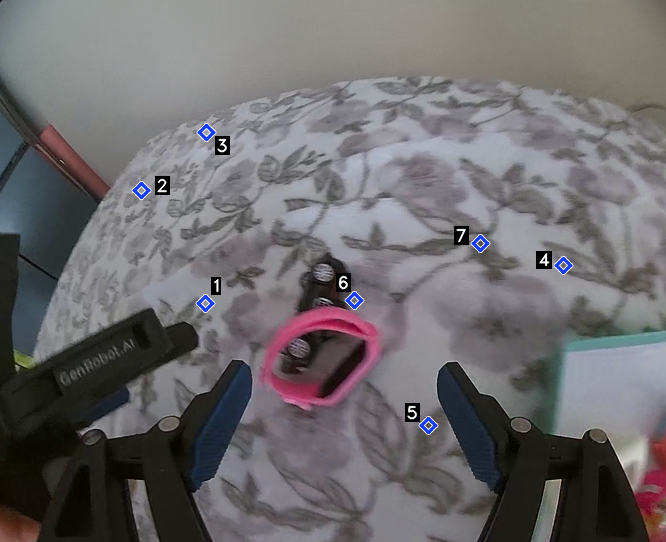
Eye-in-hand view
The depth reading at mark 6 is 18.6 cm.
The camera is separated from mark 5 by 13.5 cm.
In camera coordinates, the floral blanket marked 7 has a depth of 17.2 cm.
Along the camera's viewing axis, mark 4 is 14.3 cm out.
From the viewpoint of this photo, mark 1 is 23.3 cm away.
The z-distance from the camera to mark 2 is 43.4 cm.
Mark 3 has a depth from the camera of 42.8 cm.
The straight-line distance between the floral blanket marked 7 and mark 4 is 5.8 cm.
